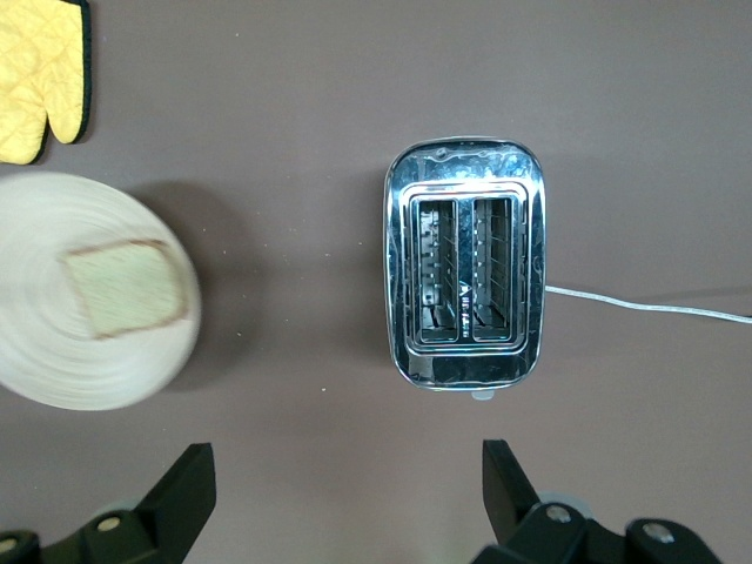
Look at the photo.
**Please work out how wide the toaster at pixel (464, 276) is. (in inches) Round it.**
I'd put it at 6in.

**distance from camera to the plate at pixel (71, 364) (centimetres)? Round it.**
The camera is 63cm from the plate at pixel (71, 364).

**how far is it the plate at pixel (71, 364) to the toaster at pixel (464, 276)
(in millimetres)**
Somewhere around 564mm.

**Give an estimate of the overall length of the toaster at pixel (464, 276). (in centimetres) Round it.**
Approximately 25cm.

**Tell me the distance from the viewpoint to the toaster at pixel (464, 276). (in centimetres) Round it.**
Roughly 44cm from the viewpoint.

